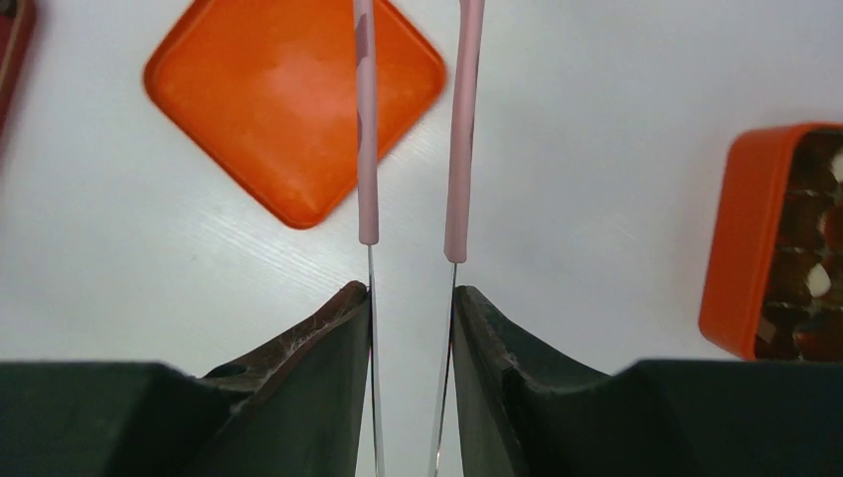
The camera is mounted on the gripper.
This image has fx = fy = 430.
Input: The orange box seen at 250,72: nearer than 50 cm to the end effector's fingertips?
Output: yep
